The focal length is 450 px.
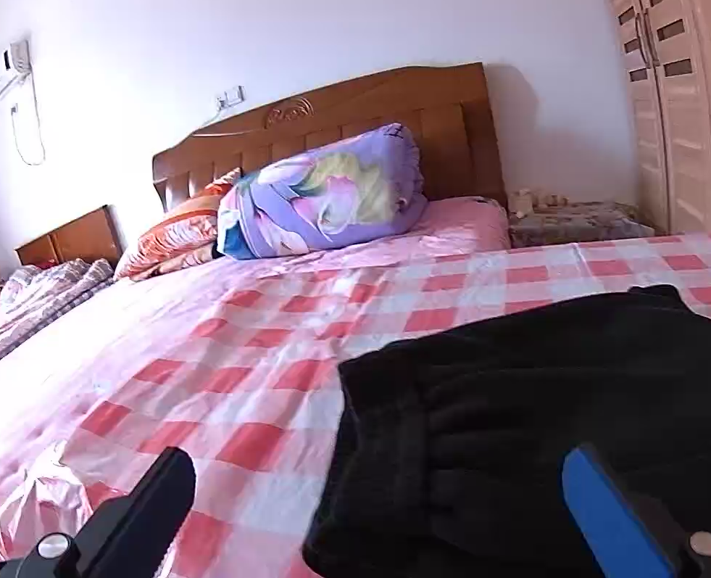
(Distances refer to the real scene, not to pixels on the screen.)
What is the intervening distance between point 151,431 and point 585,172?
1.863m

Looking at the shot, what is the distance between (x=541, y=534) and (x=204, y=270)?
4.988 ft

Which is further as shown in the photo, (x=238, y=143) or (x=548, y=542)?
(x=238, y=143)

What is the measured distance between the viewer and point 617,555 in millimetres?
68

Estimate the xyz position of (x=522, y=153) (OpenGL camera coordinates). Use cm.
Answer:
(70.2, 58.9, -175.2)

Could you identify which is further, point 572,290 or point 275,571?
point 572,290

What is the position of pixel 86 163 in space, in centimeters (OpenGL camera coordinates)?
(-178.8, 86.4, -250.6)

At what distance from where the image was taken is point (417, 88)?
5.615 feet

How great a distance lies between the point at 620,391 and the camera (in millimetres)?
216

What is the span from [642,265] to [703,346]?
0.317m

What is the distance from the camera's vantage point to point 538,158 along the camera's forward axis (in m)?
1.740

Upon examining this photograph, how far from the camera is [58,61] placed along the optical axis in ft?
7.575

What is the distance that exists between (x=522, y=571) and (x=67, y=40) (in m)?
3.463

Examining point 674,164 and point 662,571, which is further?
point 674,164

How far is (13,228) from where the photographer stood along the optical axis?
9.886 ft

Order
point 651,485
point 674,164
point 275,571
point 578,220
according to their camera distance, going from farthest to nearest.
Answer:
point 578,220 → point 674,164 → point 275,571 → point 651,485

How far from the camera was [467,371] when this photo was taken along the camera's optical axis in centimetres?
27.6

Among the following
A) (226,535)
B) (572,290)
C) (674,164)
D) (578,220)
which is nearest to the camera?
(226,535)

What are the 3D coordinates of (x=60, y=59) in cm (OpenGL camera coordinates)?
(-205.4, 163.0, -229.9)

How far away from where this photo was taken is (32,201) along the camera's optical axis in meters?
2.819

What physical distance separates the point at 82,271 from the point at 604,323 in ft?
10.278

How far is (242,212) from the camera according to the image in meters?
1.465

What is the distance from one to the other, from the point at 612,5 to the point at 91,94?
2.884 metres
